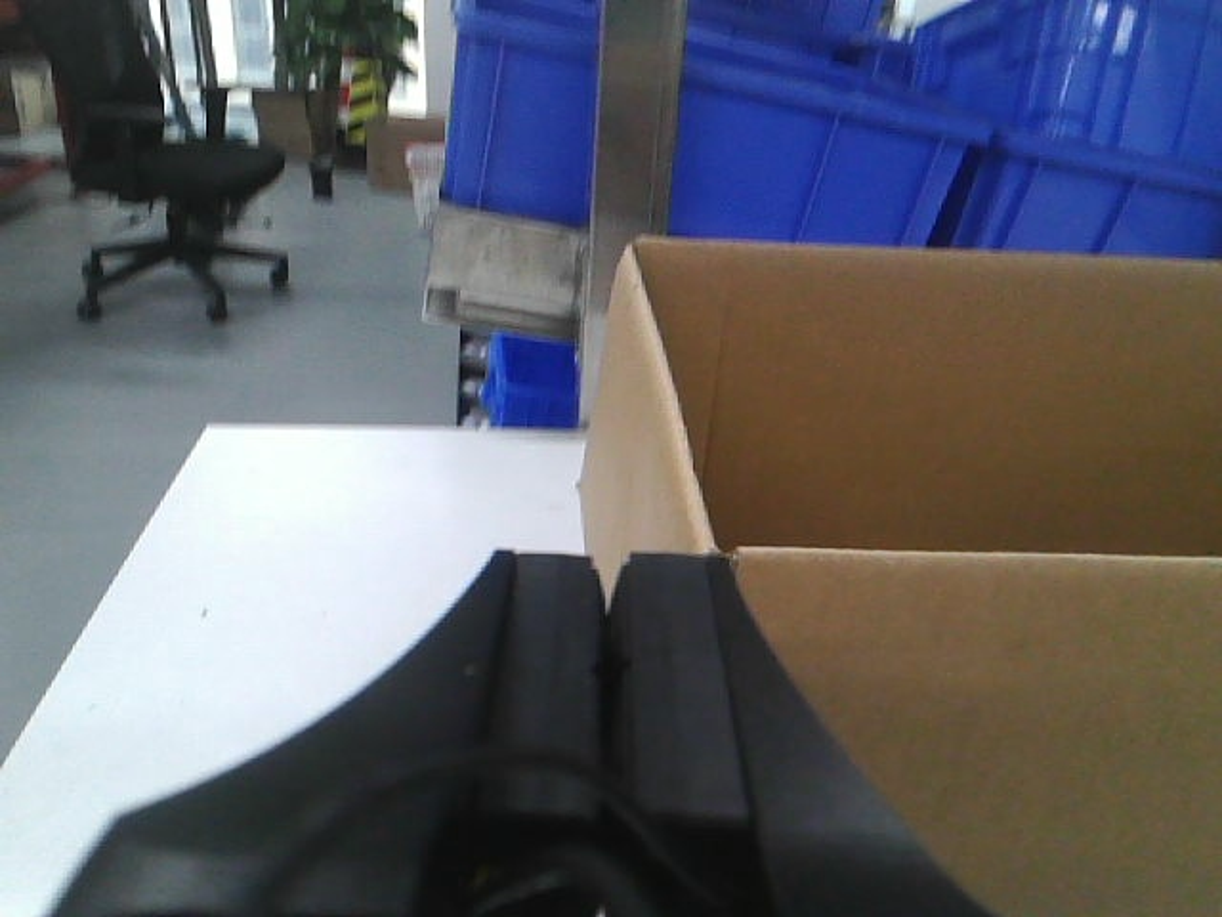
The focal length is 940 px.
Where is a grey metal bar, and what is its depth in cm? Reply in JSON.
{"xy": [634, 214], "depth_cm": 78.3}
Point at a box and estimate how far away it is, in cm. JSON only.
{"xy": [948, 457], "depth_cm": 52.7}
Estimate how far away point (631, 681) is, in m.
0.086
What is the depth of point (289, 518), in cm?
71.2
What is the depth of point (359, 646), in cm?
59.3
